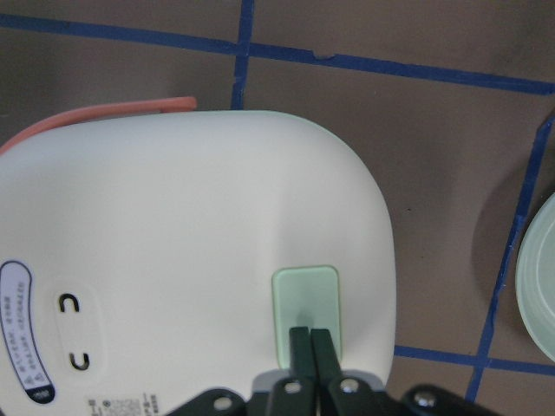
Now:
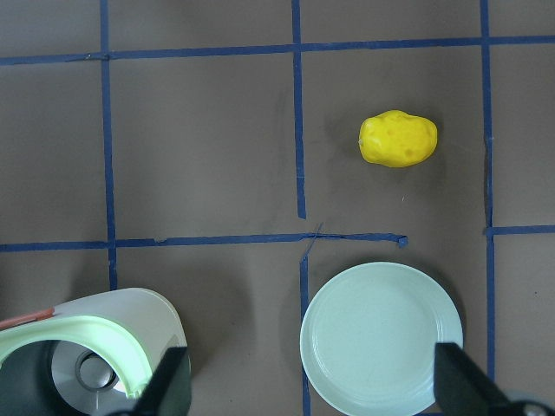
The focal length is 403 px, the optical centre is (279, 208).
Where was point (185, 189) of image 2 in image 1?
out of view
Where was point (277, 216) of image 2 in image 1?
[523, 47]
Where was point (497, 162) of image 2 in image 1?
out of view
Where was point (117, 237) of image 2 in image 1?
[254, 40]
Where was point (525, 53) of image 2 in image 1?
out of view
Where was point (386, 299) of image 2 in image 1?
out of view
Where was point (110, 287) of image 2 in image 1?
hidden
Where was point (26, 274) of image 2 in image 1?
[97, 77]
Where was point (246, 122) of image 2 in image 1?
out of view
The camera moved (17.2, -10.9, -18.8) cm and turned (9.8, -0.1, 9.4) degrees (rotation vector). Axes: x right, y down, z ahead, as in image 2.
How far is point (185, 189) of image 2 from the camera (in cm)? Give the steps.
Match in image 1: out of view, so can't triangulate
Estimated depth: about 51.5 cm
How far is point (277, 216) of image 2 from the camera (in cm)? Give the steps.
Match in image 1: (523, 47)
Lens distortion: small
Without the rotation = (523, 47) rotated by (-9.8, 0.1, -9.4) degrees = (487, 87)
Shift in x = 487 - 277 = 210 px
Pixels from centre = 487 - 279 = 208 px
Depth = (focal length * move right - pixels from centre * move ahead) / shift = (403 * 17.2 - 208 * (-18.8)) / 210 = (6931.6 - (-3910.4)) / 210 = 10842 / 210 = 51.6 cm
